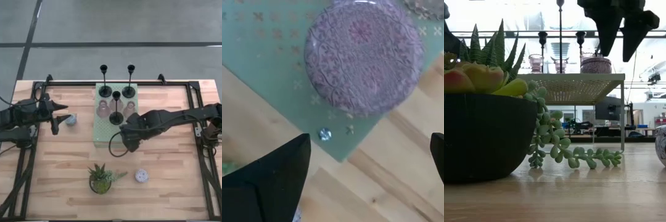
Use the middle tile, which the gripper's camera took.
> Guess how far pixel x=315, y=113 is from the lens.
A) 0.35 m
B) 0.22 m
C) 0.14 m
C
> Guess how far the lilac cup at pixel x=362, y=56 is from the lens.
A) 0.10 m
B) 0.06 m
A
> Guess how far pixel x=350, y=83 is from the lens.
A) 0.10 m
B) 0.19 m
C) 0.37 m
A
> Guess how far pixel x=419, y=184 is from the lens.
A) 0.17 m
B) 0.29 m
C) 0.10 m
B
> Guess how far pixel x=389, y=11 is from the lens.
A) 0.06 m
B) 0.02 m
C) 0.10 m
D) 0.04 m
C
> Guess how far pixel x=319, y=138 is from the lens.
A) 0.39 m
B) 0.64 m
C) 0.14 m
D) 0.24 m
C
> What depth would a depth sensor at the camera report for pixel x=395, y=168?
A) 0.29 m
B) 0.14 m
A
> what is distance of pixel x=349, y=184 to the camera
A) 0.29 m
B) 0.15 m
A
